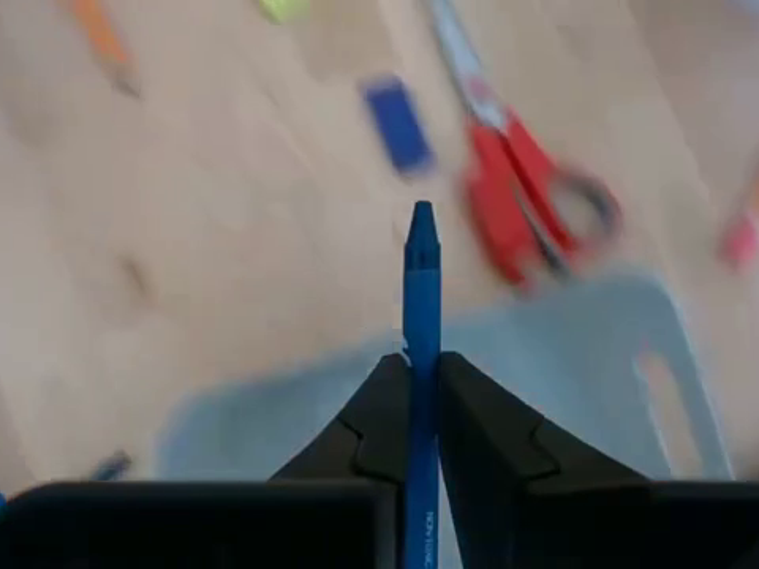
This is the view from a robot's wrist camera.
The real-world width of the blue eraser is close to 0.9 inches.
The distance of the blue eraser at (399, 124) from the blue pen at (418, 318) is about 7.4 inches.
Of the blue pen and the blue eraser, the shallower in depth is the blue pen.
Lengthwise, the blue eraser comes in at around 2.1 inches.
